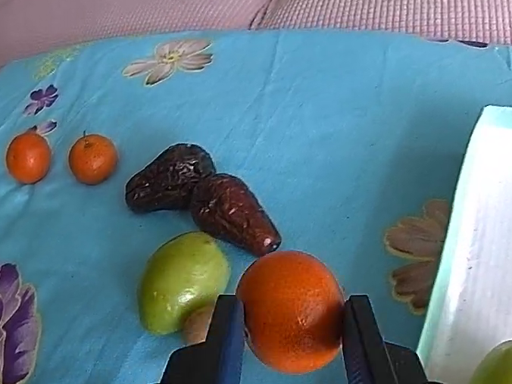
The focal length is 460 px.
Prompt: A curtain drawn across the picture starting from the left side would cover which first, the green fruit at column 186, row 272 or the large orange at column 291, row 296?
Response: The green fruit.

Prompt: If the green fruit at column 186, row 272 gets picked up only if it is not closer to the camera than the large orange at column 291, row 296, does the green fruit at column 186, row 272 get picked up?
Response: Yes.

Prompt: Which direction should the green fruit at column 186, row 272 be nudged, left or right, to bring it sideways toward the large orange at column 291, row 296 in the picture?
Response: Right.

Prompt: If a robot cleared objects in order of distance from the camera, farthest first, would the large orange at column 291, row 296 be cleared before the green fruit at column 186, row 272?
Response: No.

